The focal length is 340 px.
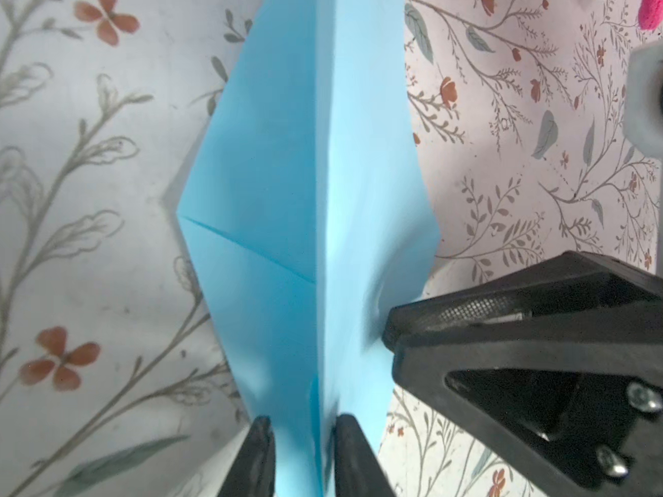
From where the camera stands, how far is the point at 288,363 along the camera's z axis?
0.102m

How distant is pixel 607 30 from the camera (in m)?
0.248

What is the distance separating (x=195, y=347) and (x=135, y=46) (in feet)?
0.242

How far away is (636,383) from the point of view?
101 mm

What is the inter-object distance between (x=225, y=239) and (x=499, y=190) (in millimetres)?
143

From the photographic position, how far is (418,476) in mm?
150

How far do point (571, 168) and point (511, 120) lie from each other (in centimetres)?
7.3

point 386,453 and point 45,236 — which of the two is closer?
point 45,236

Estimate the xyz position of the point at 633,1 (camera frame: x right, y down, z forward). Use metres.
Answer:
(0.230, -0.177, 0.275)

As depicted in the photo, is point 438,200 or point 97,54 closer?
point 97,54

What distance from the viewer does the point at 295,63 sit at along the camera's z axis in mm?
100

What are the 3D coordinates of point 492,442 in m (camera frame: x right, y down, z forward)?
(0.049, 0.056, 0.110)

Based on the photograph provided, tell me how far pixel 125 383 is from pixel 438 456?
0.447 ft

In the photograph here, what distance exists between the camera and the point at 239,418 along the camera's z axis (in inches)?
3.95

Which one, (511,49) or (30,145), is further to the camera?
(511,49)

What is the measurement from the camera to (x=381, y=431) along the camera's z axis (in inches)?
5.32

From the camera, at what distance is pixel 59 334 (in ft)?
0.241
